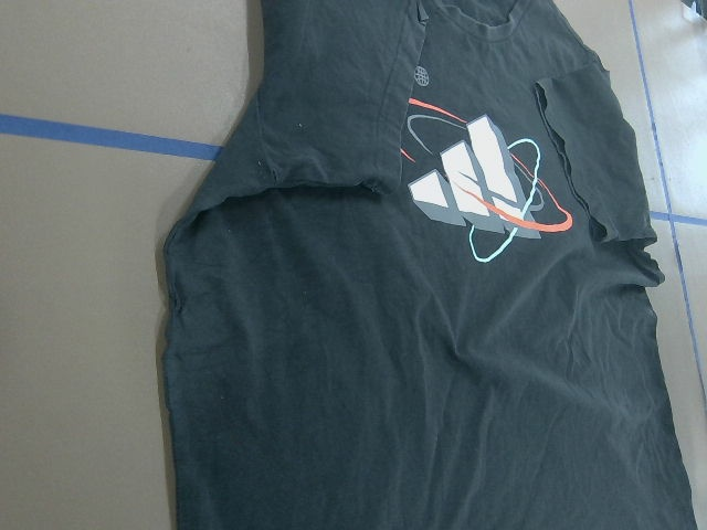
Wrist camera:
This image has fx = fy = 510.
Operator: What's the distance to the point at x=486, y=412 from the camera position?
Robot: It's 41.1 cm away.
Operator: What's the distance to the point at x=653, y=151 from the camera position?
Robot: It's 70.7 cm away.
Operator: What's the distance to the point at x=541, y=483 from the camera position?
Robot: It's 43.8 cm away.
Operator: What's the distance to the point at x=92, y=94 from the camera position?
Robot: It's 27.7 cm away.
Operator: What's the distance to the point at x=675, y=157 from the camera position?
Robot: It's 75.0 cm away.
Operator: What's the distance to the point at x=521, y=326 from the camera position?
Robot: It's 45.7 cm away.
